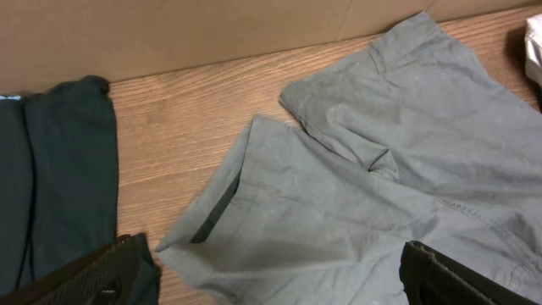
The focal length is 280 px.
**Distance from the end of the fingers to the grey cloth @ 412,165, please.**
356 mm

